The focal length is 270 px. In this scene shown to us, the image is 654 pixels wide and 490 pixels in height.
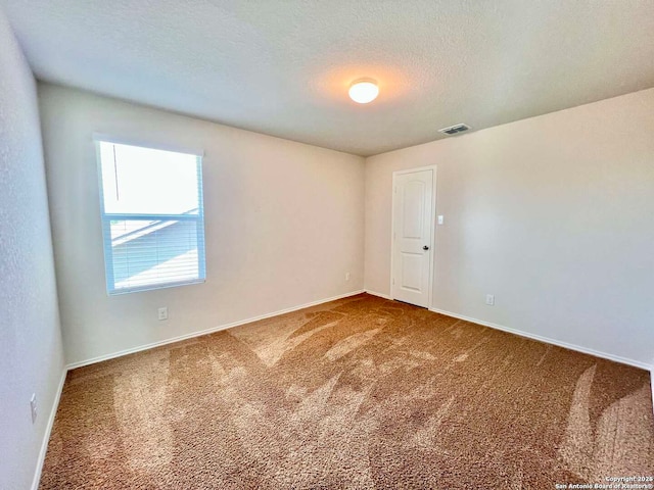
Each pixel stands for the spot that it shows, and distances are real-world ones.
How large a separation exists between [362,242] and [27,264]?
159 inches

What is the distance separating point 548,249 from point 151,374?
4.03 meters

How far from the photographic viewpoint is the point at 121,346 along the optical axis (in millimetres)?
2660

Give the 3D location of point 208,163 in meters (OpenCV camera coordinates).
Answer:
(-1.32, -0.91, 3.07)

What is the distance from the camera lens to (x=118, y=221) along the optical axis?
258cm

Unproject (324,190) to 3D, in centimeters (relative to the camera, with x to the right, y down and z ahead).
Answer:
(-4, -84, 421)

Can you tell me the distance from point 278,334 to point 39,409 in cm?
192

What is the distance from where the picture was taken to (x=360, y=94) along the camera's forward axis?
218cm

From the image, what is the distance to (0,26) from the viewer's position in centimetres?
139

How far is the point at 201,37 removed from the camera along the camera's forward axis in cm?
167

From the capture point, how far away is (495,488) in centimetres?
135

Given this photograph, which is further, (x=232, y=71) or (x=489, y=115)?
(x=489, y=115)

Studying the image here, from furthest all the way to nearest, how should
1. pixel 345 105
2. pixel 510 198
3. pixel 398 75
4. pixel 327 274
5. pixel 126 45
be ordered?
pixel 327 274
pixel 510 198
pixel 345 105
pixel 398 75
pixel 126 45

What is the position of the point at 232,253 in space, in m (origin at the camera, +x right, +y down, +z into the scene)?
(-1.14, 0.11, 3.33)

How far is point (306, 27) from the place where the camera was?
1.59m

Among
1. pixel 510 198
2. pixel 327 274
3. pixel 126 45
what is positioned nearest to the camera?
pixel 126 45

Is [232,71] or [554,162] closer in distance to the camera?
[232,71]

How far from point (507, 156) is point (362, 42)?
2360mm

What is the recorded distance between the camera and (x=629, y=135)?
2.42 m

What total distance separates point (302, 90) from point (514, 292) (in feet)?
10.3

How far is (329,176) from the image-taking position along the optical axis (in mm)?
4258

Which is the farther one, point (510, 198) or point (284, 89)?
point (510, 198)

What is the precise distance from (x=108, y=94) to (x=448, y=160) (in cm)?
377
